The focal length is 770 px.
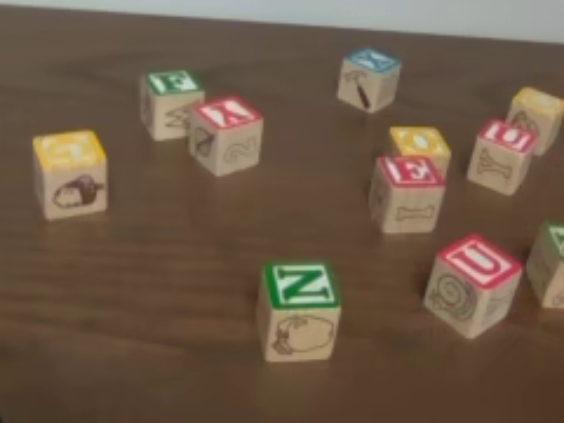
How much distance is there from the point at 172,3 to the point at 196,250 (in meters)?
0.290

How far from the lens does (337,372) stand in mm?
323

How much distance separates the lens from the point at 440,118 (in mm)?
513

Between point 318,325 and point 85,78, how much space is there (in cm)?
26.9

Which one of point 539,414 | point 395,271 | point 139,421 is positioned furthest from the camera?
point 395,271

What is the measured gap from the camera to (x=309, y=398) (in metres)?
0.311

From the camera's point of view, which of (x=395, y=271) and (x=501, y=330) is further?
(x=395, y=271)

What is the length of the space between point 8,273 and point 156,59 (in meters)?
0.229

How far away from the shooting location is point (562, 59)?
0.620m

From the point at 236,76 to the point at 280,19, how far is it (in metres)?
0.110

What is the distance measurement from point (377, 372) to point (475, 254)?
0.071m

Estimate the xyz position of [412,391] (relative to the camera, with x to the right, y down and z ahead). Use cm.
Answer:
(5.4, 7.4, 31.9)

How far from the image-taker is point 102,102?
1.576 ft

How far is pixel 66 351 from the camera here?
318mm

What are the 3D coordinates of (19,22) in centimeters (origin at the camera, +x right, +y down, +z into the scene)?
(-18.9, -13.8, 55.9)

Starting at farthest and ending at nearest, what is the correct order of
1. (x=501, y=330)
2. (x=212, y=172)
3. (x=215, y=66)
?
(x=215, y=66), (x=212, y=172), (x=501, y=330)

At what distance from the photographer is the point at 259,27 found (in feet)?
1.971

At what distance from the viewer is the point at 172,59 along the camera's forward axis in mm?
537

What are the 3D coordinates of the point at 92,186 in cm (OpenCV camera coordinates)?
(-9.1, -1.3, 38.0)

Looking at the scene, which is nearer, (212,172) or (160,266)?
(160,266)

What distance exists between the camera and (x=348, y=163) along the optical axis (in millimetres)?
453

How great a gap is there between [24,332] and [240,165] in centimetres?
15.6

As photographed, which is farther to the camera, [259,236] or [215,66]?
[215,66]
